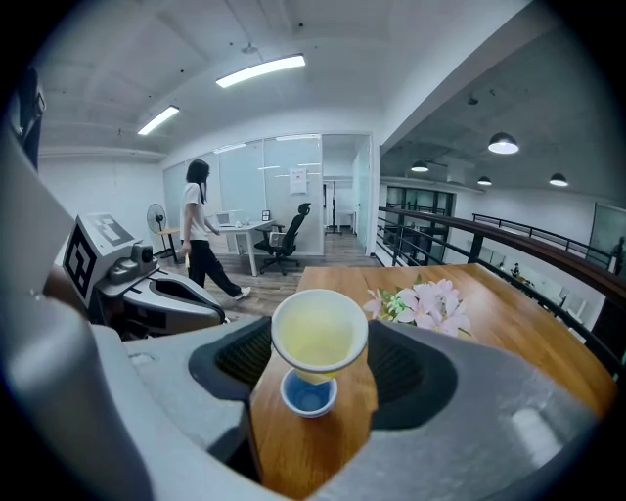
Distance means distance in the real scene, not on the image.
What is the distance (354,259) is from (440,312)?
2.719 metres

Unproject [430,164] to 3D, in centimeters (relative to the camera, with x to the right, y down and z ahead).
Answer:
(363.6, -259.5, 364.0)

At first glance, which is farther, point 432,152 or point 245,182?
point 432,152

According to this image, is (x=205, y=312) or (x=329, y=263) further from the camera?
(x=329, y=263)

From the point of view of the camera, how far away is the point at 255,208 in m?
2.926

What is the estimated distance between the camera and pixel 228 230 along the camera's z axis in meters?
2.025

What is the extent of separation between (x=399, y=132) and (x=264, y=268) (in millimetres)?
3079

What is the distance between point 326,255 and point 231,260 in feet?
6.589

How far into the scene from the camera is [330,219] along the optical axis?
4.962 m

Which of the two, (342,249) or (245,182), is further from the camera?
(342,249)

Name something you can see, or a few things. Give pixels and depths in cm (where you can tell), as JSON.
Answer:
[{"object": "blue cup", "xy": [310, 394]}, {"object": "yellow cup", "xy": [320, 334], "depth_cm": 10.8}]

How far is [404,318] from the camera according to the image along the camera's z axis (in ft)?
0.642

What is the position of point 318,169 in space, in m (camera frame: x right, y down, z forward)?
(0.040, -1.456, 2.615)

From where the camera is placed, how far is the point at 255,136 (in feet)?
8.094

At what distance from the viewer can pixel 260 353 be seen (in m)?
0.077

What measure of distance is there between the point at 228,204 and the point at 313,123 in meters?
2.431

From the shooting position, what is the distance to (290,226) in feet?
6.837

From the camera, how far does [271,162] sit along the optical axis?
8.653 ft
